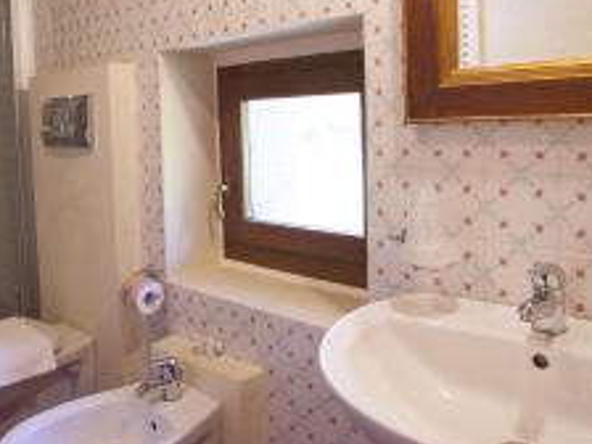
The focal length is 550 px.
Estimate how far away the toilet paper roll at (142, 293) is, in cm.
181.1
